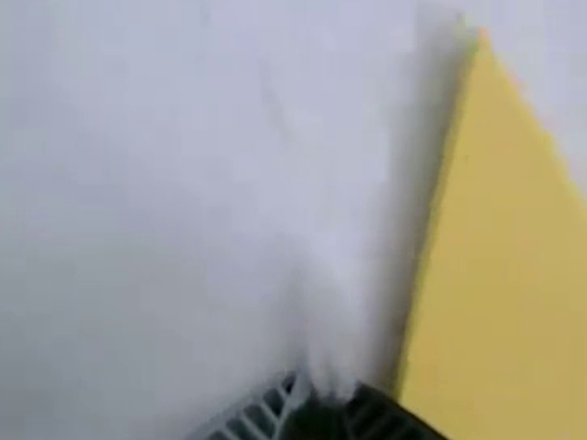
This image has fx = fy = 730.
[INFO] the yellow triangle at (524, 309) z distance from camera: 11.7 cm
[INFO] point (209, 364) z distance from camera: 12.5 cm
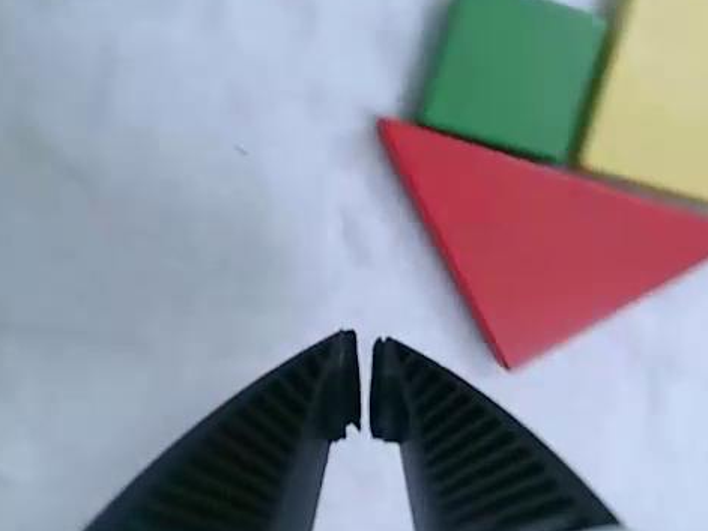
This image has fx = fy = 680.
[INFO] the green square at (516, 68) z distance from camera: 15.9 cm
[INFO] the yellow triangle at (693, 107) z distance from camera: 15.9 cm
